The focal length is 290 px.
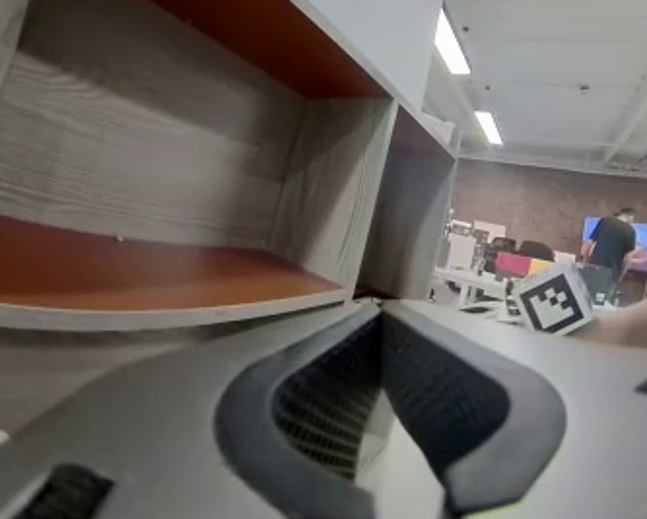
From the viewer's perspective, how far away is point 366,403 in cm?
10.8

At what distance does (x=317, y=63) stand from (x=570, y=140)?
4858mm

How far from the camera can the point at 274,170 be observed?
1.130 ft

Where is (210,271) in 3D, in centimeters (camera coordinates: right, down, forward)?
(-9.4, 1.2, 24.8)

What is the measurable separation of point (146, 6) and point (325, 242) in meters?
0.28

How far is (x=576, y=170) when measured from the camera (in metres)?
3.57

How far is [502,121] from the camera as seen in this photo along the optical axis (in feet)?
11.53

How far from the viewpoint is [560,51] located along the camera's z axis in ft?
5.23

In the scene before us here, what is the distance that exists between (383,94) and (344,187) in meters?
0.11

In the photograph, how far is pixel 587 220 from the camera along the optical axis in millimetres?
3571

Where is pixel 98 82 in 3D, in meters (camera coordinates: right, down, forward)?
(-0.187, -0.124, 0.177)

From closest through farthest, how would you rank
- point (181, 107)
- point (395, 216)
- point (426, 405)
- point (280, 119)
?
point (426, 405) → point (181, 107) → point (280, 119) → point (395, 216)

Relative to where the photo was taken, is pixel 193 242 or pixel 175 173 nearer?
pixel 175 173

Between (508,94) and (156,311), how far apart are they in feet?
12.75

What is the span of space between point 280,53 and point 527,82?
3.43m

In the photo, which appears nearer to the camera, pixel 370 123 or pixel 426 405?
pixel 426 405

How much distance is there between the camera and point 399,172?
20.93 inches

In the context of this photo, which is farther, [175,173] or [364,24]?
[364,24]

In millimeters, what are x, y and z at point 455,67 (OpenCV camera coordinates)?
(1072, -1509, 1851)

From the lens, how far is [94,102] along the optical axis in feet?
0.60

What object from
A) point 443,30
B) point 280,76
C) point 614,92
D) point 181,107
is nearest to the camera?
point 181,107

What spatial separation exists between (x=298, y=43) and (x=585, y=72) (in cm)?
326.0

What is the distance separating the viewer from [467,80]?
8.776 ft
